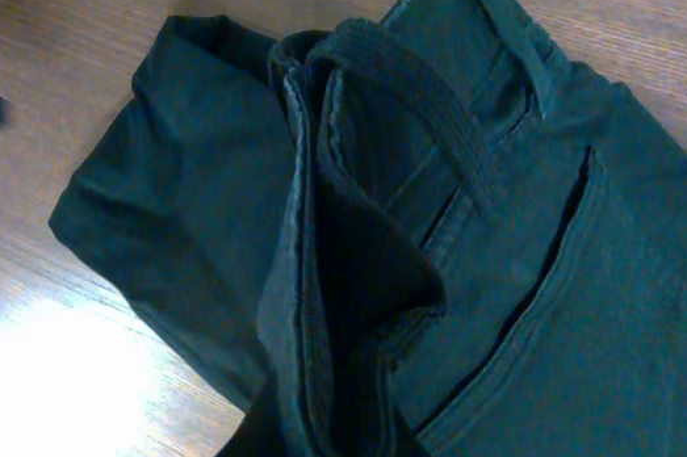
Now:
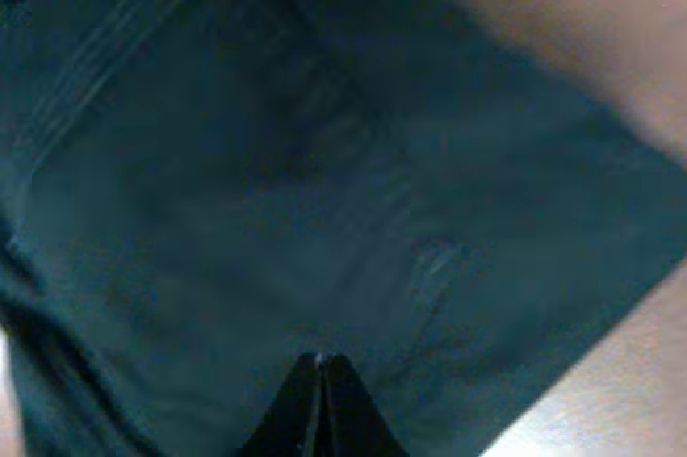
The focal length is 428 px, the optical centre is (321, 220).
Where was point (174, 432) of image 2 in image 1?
out of view
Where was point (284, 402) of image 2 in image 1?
on the gripper
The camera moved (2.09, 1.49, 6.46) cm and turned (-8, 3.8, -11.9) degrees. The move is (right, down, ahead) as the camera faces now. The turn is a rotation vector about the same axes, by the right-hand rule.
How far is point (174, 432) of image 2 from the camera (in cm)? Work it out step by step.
In image 1: out of view, so can't triangulate
Depth by eye ≈ 21.9 cm
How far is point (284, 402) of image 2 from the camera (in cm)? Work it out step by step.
In image 1: it moves with the camera, so can't triangulate
Depth by eye ≈ 6.9 cm
